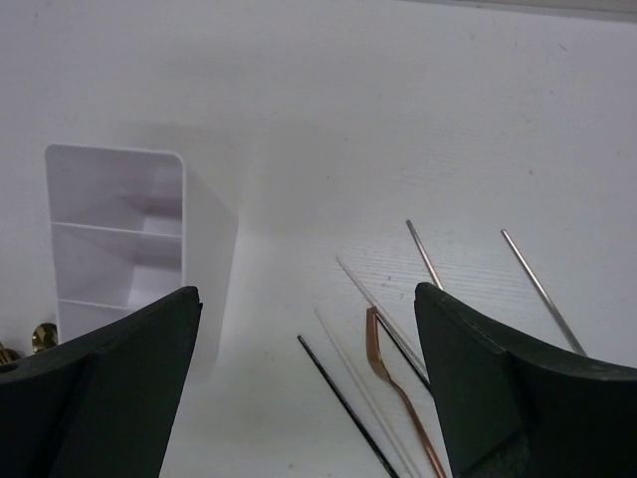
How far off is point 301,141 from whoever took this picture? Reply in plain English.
It's about 38.2 centimetres away.
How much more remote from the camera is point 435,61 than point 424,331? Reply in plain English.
Approximately 25.5 centimetres.
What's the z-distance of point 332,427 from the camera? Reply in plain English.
33.0 centimetres from the camera.
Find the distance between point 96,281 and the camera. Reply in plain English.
30.9 centimetres, roughly.
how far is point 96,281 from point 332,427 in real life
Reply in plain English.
Estimated: 22.7 centimetres.
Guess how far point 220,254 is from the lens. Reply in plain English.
32.8 centimetres from the camera.
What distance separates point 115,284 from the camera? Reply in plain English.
Depth: 33.7 centimetres.
